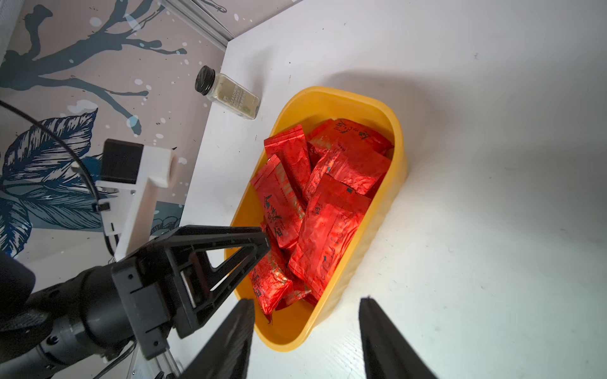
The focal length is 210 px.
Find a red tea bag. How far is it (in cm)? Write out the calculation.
Location: (338, 207)
Edge pixels: (301, 225), (345, 249)
Apparent size = sqrt((345 - 301)**2 + (249 - 225)**2) = 50 px
Physical size ~ 4.8 cm
Depth = focal length * physical size / apparent size = 210 * 4.8 / 50 = 20.2 cm
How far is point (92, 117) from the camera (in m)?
0.455
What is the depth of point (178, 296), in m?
0.152
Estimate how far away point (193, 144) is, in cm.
60.5
